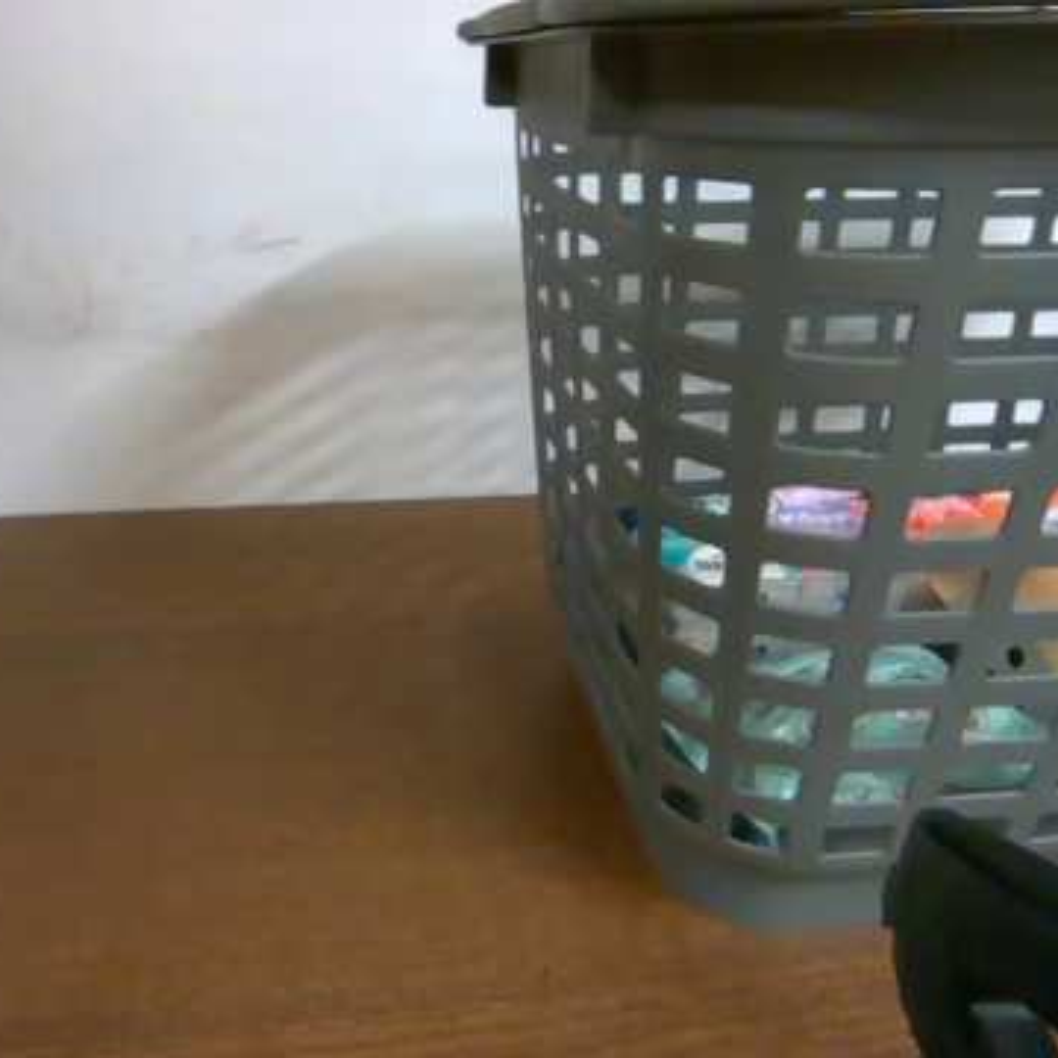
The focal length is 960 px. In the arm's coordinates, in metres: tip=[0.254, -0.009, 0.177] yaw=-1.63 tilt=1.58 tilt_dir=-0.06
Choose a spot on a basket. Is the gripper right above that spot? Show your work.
Basket: pixel (944, 248)
Spot straight below the gripper: below the image
Offset right in the image ~ 0.107 m
Offset up in the image ~ 0.130 m
Image right, in the arm's axes = (cos(yaw), sin(yaw)) = (cos(-1.63), sin(-1.63)) = (-0.059, -0.998)
Image up, in the arm's axes = (-sin(yaw), cos(yaw)) = (0.998, -0.059)
Move = offset right * image right + offset up * image up = 0.107 * (-0.059, -0.998) + 0.130 * (0.998, -0.059) = (0.123, -0.114) m
New position = tip + move = (0.254, -0.009) + (0.123, -0.114) = (0.377, -0.123) m
Length of the move = sqrt(0.123**2 + (-0.114)**2) = 0.168 m
Lined up (within 0.02 m)? 0.168 >= 0.02, so no
